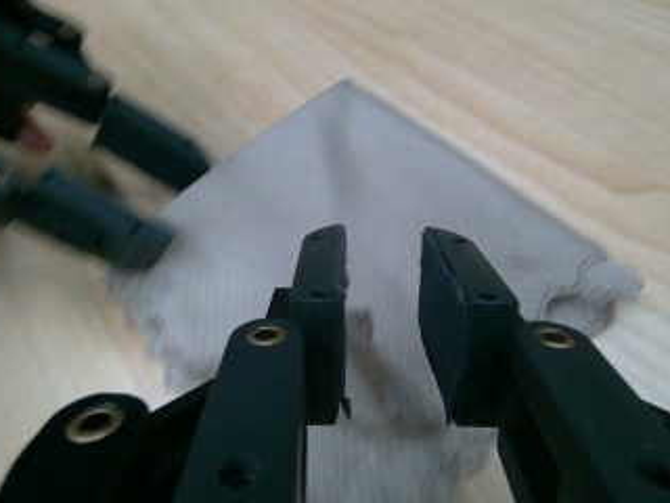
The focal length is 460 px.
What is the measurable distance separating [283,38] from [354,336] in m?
0.170

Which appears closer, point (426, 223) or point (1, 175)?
point (1, 175)

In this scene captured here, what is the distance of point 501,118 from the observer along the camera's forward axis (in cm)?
17.9

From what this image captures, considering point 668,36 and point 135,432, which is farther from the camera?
point 668,36

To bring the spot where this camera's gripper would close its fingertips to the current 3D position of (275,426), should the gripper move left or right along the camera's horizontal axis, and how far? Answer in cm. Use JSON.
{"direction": "left", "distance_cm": 1.9}

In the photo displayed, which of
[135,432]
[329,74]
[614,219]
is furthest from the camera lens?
[329,74]

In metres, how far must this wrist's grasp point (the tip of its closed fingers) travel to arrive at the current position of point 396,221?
0.046

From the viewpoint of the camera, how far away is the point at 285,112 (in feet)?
0.660

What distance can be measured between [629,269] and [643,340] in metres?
0.023

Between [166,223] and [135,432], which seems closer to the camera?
[135,432]

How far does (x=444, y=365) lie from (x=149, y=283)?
11.3cm

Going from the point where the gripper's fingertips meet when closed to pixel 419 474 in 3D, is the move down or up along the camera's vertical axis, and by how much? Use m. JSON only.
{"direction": "down", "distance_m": 0.051}

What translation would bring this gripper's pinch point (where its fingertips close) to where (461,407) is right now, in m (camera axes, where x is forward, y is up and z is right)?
(-0.037, -0.020, 0.009)

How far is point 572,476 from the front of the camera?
1.97 inches

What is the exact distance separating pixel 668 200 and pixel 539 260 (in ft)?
0.204

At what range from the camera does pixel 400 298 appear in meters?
0.134

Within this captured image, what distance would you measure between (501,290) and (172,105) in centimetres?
19.1

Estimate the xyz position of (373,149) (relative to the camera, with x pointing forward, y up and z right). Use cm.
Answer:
(16.9, 3.8, 1.5)

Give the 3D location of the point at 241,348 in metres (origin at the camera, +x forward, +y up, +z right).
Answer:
(0.067, -0.014, -0.013)

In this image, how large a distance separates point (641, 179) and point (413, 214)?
8.0cm

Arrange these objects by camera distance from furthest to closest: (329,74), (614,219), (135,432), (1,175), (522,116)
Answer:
(329,74), (522,116), (614,219), (1,175), (135,432)

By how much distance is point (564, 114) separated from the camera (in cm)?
17.5

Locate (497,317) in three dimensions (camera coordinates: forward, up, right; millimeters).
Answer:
(71, -10, 26)

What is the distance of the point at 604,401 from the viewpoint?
5.5cm

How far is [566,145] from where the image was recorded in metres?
0.166

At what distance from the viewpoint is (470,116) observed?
0.182 metres

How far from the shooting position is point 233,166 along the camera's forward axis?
0.555ft
